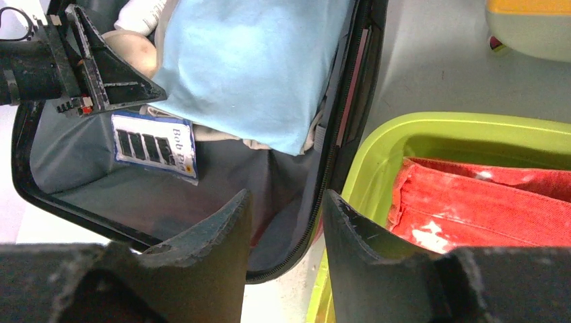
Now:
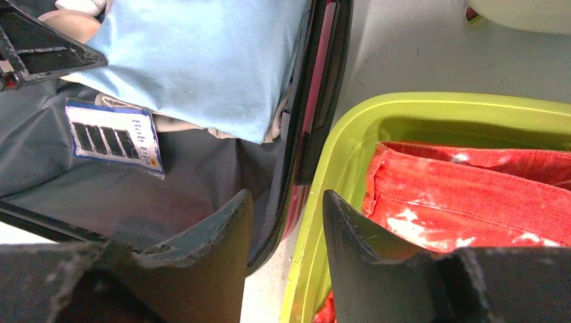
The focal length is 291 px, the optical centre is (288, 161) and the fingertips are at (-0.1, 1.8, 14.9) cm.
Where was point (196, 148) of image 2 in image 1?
[230, 157]
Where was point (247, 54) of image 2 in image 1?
[286, 74]
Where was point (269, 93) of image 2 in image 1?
[306, 110]
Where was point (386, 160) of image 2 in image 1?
[412, 174]
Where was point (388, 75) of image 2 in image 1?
[414, 96]
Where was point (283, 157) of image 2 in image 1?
[318, 167]
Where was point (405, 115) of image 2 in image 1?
[430, 133]
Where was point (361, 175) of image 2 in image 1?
[386, 189]
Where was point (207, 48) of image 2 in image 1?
[249, 68]
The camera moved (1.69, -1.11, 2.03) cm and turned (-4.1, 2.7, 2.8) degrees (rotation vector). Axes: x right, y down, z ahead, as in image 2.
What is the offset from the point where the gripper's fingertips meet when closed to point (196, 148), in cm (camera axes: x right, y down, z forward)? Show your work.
Match in image 1: (230, 157)
Lens distortion: small
Without the rotation = (230, 157) rotated by (4.1, -2.7, -2.8) degrees = (215, 139)
Parallax in x = 215 - 196 = 19 px
Pixels from centre = 215 - 288 = -73 px
Depth = (focal length × move right - pixels from centre × move ahead) / parallax = (291 × 1.69 - (-73) × 2.03) / 19 = (491.79 - (-148.19)) / 19 = 639.98 / 19 = 33.7 cm
Right of the camera = (x - centre x) × depth / focal length = (196 - 288) × 33.7 / 291 = -10.7 cm
Down from the camera = (y - centre y) × depth / focal length = (148 - 161) × 33.7 / 291 = -1.5 cm
From the fingertips = (right, down, depth) - fingertips = (-10.7, -1.5, 33.7) - (-0.1, 1.8, 14.9) = (-10.6, -3.3, 18.8) cm
Between the fingers? no
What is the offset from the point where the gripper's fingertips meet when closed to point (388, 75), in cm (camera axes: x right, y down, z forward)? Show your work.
Match in image 1: (414, 96)
Lens distortion: small
Without the rotation = (414, 96) rotated by (4.1, -2.7, -2.8) degrees = (396, 69)
Parallax in x = 396 - 388 = 8 px, too small to triangulate
Depth by eye ≈ 31.0 cm
Right of the camera = (x - centre x) × depth / focal length = (388 - 288) × 31.0 / 291 = 10.7 cm
Down from the camera = (y - centre y) × depth / focal length = (75 - 161) × 31.0 / 291 = -9.2 cm
From the fingertips = (right, down, depth) - fingertips = (10.7, -9.2, 31.0) - (-0.1, 1.8, 14.9) = (10.8, -11.0, 16.1) cm
Between the fingers? no
